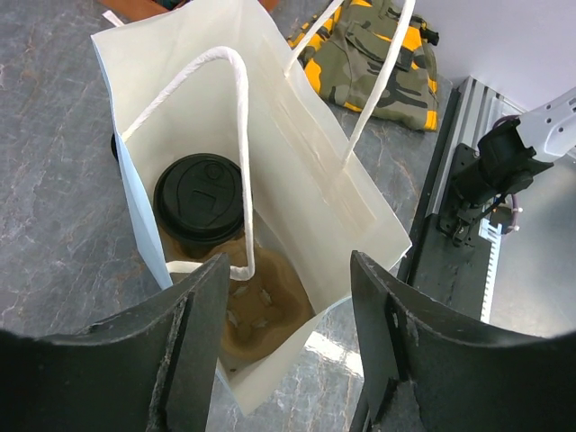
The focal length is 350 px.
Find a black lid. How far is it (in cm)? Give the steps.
Pixel: (199, 211)
Edges: (198, 154), (198, 245)
Span in the image = 245 - 154 = 91 px
True span ≈ 8.5 cm
Depth = focal length × true span / span in the image = 350 × 8.5 / 91 = 32.7 cm
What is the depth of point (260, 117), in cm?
29.1
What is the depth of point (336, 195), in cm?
24.0
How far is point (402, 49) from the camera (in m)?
0.645
